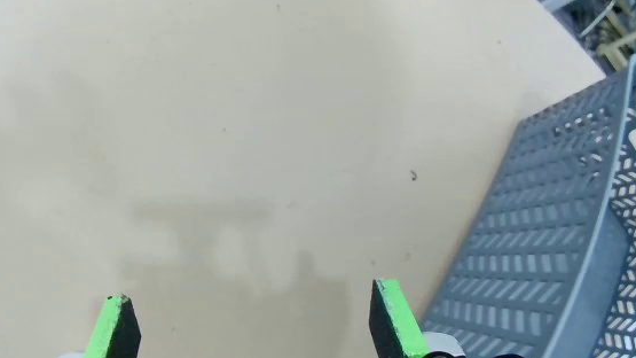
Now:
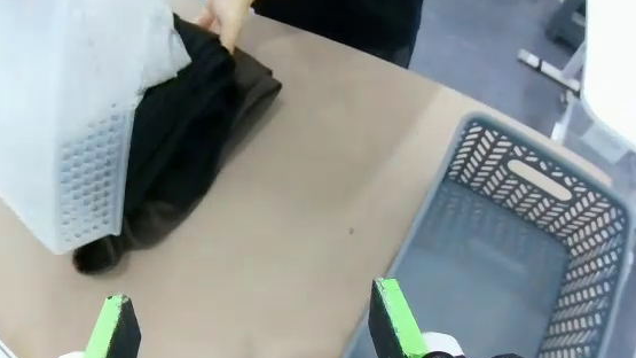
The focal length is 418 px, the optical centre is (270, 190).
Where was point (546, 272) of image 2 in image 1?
[609, 264]
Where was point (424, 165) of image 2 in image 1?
[509, 90]
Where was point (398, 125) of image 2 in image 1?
[480, 22]
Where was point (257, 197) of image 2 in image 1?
[267, 91]
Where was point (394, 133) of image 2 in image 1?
[475, 32]
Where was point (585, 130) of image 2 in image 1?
hidden
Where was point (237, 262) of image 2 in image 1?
[226, 208]
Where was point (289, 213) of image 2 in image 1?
[321, 129]
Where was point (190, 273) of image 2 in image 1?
[137, 223]
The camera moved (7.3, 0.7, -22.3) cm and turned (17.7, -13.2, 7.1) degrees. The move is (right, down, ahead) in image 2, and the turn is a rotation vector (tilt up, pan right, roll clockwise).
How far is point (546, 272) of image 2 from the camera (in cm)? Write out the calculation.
In image 1: (609, 264)
Lens distortion: too large to triangulate
Estimated depth ≈ 41.9 cm
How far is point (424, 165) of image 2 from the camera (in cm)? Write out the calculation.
In image 1: (509, 90)
Lens distortion: too large to triangulate
Estimated depth ≈ 49.2 cm
